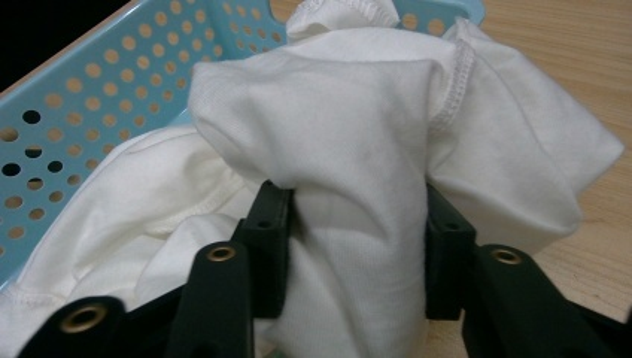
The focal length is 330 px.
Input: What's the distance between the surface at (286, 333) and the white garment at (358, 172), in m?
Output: Approximately 0.043 m.
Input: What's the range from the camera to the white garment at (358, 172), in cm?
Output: I'd estimate 7.9 cm.
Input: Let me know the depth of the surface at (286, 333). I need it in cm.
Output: Maybe 7.8 cm.
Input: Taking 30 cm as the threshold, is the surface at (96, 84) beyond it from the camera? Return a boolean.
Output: False
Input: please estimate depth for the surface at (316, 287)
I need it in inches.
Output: Roughly 3.2 in.
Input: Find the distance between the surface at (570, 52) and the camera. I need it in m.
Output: Roughly 0.236 m.
